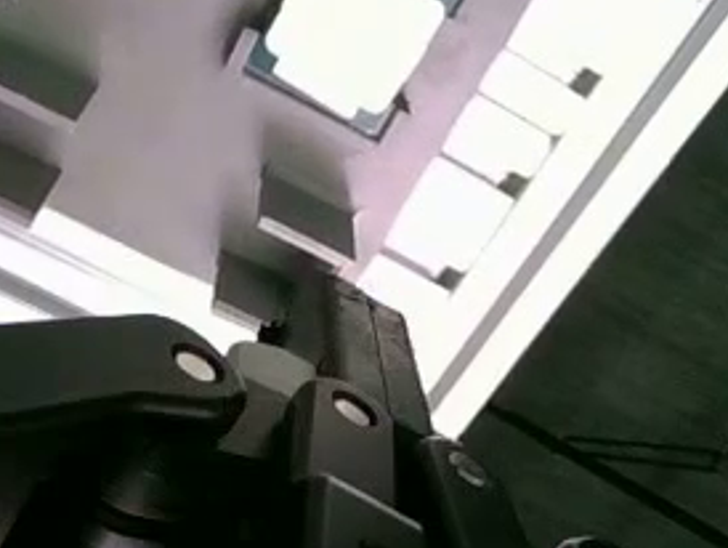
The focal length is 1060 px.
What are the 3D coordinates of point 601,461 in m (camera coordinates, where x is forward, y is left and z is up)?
(1.394, -0.310, -0.247)

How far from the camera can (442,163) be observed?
0.365 meters

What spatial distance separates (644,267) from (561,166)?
97.9 cm

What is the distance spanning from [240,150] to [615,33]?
0.407 feet

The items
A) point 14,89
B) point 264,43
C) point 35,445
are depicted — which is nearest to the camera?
point 35,445

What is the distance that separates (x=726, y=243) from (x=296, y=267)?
1037 millimetres

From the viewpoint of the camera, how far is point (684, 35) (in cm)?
35.2

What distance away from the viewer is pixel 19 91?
0.999 ft

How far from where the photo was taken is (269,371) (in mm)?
137

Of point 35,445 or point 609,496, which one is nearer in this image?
point 35,445

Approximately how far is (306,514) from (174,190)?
0.893 feet

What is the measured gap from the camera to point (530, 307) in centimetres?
38.9

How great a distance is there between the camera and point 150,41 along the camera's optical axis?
337 millimetres

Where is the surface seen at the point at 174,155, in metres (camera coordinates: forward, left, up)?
(0.352, 0.063, 0.039)

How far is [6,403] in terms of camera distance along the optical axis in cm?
9.4

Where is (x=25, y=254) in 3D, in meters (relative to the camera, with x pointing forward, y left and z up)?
(0.372, 0.121, 0.007)

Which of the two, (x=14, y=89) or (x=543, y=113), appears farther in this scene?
(x=543, y=113)

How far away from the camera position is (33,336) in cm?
10.6

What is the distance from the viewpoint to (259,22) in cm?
33.6

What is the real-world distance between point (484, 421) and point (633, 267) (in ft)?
0.862

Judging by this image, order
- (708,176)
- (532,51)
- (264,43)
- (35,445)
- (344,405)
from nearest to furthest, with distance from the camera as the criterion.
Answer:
(35,445), (344,405), (264,43), (532,51), (708,176)

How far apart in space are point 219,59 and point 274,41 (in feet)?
0.084

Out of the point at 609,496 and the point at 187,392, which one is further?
the point at 609,496
